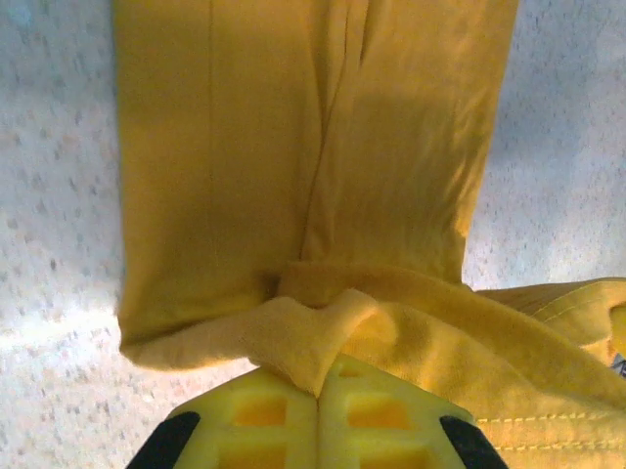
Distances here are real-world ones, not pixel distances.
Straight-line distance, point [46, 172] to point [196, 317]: 9.1 centimeters.
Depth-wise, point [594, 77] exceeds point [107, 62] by 17.5 centimeters.
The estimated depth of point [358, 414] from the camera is 7.1 centimeters.
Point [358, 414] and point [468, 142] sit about 23.6 centimeters from each other.
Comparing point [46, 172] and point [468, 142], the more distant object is point [468, 142].
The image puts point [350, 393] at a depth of 7.0 centimeters.
